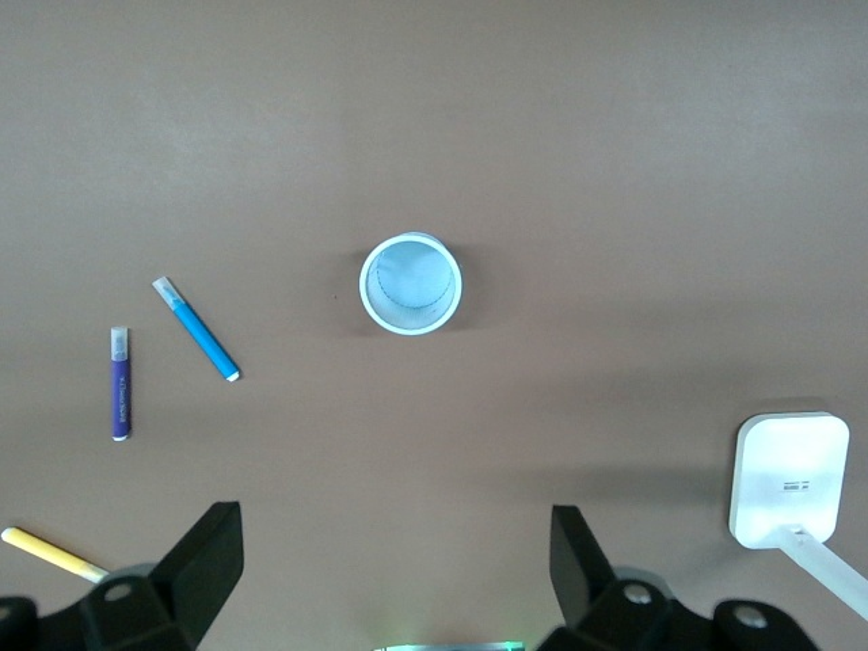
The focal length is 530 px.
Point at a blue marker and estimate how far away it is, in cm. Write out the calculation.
Pixel: (212, 349)
Edges: (158, 280), (236, 379)
Apparent size = √((236 - 158)² + (379 - 280)²) = 126 px
Physical size ≈ 13.4 cm
Depth = focal length × physical size / apparent size = 530 × 13.4 / 126 = 56.4 cm
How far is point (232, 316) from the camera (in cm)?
57.0
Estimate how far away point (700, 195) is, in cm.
54.1
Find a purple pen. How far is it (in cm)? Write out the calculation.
Pixel: (118, 332)
Edges: (120, 327), (120, 440)
Apparent size = 440 - 327 = 113 px
Physical size ≈ 13.0 cm
Depth = focal length × physical size / apparent size = 530 × 13.0 / 113 = 61.0 cm
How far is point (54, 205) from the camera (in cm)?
54.2
